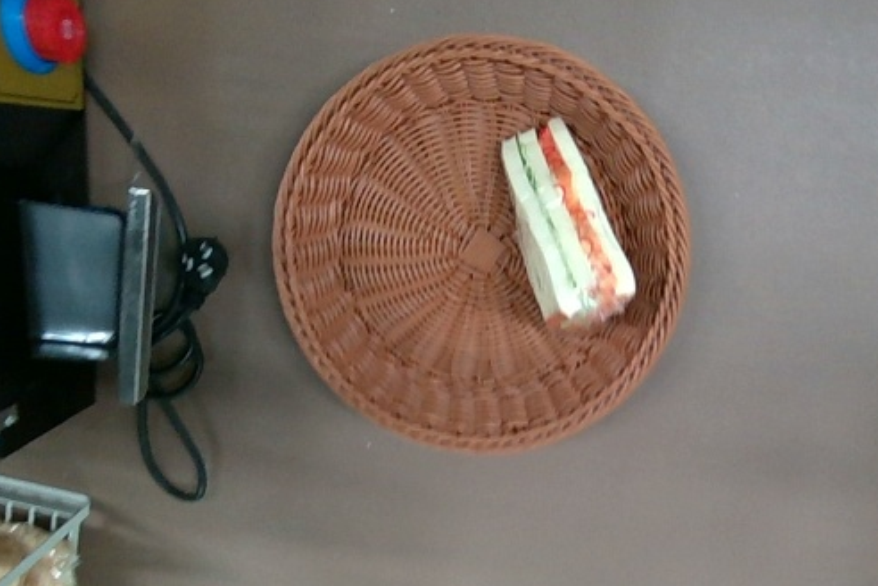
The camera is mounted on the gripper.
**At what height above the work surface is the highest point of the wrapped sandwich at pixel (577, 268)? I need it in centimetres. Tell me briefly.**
It reaches 12.2cm.

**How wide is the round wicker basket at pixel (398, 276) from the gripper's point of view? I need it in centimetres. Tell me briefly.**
About 28.9cm.

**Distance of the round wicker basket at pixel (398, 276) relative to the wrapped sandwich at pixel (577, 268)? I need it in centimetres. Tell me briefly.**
Roughly 15.6cm in a straight line.

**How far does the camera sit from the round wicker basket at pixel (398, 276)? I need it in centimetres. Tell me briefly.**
Somewhere near 52.2cm.

